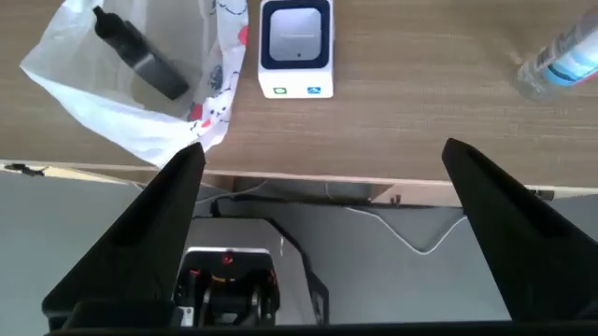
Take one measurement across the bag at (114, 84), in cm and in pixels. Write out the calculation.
Real span ≈ 22.9 cm
Endpoints: (38, 84), (236, 84)
Span in the image = 236 - 38 = 198 px
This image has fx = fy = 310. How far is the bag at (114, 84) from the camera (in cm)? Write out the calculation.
Depth = focal length × real span / span in the image = 310 × 22.9 / 198 = 35.9 cm
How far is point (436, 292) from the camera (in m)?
1.030
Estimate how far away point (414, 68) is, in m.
0.413
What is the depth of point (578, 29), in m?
0.292
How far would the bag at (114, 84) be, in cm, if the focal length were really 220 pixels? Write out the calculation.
Depth = focal length × real span / span in the image = 220 × 22.9 / 198 = 25.4 cm
